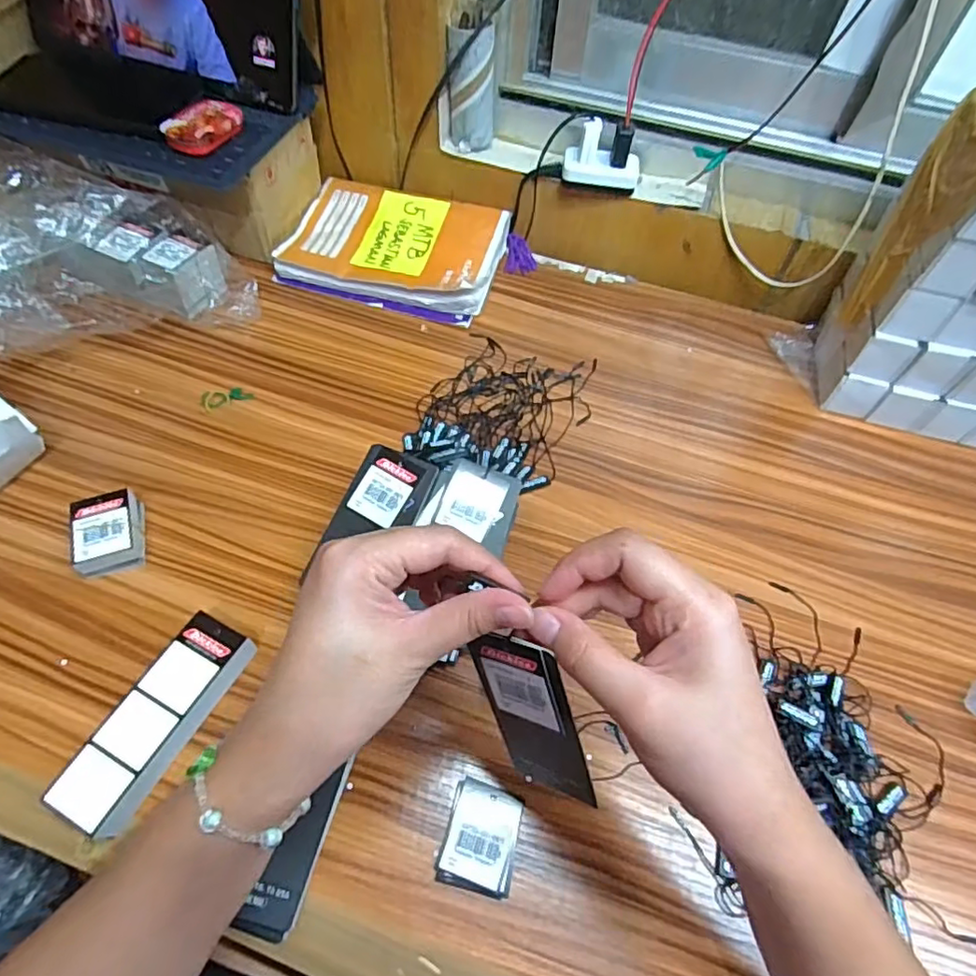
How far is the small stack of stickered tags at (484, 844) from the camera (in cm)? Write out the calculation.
Opposite edges: (497, 787), (468, 890)
Actual span ≈ 6.1 cm
Span in pixels = √((497 - 468)² + (890 - 787)²) = 107 px
Focal length ≈ 600 px
Distance from the camera = focal length · actual span / span in pixels = 600 · 6.1 / 107 = 34.2 cm
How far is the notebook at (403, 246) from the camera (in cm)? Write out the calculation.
Opposite edges: (279, 244), (489, 292)
Actual span ≈ 21.6 cm
Span in pixels = √((489 - 279)² + (292 - 244)²) = 215 px
Distance from the camera = focal length · actual span / span in pixels = 600 · 21.6 / 215 = 60.3 cm
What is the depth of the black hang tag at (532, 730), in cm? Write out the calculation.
Opposite edges: (505, 635), (567, 796)
Actual span ≈ 7.6 cm
Span in pixels = √((567 - 505)² + (796 - 635)²) = 173 px
Distance from the camera = focal length · actual span / span in pixels = 600 · 7.6 / 173 = 26.4 cm
